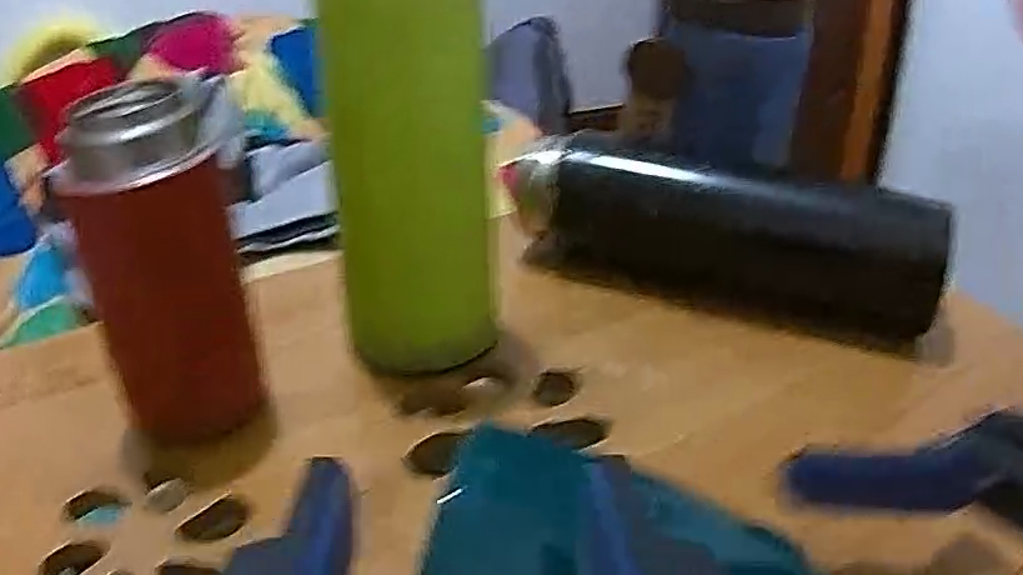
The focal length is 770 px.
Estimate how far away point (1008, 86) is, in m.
1.171
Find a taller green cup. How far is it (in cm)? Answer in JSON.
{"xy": [399, 33], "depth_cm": 24.6}
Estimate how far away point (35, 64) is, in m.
1.578
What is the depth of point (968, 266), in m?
1.349
